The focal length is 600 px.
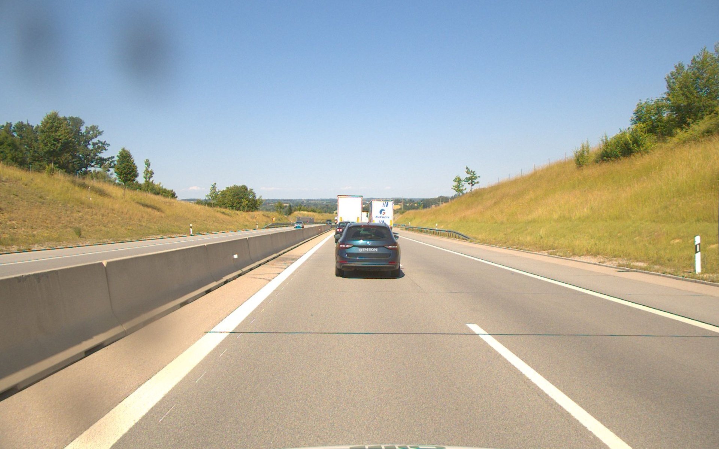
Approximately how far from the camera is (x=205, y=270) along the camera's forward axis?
45.2ft

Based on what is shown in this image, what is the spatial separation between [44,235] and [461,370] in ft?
125

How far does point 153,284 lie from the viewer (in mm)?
10077

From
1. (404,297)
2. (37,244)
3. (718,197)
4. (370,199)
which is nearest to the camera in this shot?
(404,297)

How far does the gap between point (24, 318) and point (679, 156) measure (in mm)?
34754

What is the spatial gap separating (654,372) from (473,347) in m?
2.00

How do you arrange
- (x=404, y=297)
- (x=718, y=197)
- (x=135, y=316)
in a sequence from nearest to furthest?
(x=135, y=316) < (x=404, y=297) < (x=718, y=197)

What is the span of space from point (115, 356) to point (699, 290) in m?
13.0

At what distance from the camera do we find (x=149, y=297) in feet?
32.0

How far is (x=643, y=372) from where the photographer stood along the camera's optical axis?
246 inches

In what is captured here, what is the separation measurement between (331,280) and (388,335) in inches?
304

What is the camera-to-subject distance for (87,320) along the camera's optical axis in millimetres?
7428

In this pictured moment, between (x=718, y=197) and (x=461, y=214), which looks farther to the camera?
(x=461, y=214)

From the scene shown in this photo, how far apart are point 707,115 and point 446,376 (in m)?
35.5

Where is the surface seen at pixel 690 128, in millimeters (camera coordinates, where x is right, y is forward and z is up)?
(20273, 37660, 5499)

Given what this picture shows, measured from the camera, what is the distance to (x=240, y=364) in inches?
253

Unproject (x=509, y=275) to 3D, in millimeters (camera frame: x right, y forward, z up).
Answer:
(4120, 17340, -1503)

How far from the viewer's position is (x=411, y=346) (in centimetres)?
736

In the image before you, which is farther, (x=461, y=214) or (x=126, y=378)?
(x=461, y=214)

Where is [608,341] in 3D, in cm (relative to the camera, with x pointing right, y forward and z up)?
(314, 781, -149)

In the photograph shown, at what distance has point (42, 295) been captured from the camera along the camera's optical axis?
21.1 ft

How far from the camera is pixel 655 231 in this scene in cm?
2527

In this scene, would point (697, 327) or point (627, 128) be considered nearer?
point (697, 327)
